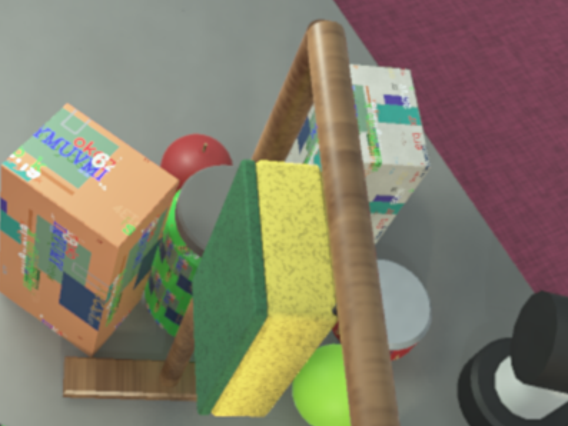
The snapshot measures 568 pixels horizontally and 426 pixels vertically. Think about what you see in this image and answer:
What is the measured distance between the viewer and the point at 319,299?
354mm

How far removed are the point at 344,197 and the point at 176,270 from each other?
34.2 centimetres

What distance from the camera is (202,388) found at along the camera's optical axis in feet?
1.39

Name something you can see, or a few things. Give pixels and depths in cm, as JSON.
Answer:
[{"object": "box", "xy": [79, 228], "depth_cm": 58.2}, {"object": "sponge", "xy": [262, 289], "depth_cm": 34.9}]

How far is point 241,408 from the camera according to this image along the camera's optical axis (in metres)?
0.43

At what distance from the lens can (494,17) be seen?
77.92 inches

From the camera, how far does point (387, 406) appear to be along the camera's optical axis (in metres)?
0.30

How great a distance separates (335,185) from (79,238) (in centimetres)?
28.7

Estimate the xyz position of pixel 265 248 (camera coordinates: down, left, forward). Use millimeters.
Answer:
(14, 7, 361)

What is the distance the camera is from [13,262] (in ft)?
2.20

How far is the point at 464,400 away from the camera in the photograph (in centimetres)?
77.2

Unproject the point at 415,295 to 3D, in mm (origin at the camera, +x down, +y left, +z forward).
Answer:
(69, -111, 788)

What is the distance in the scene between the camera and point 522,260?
1.67 m

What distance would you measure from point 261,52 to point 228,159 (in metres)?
0.18
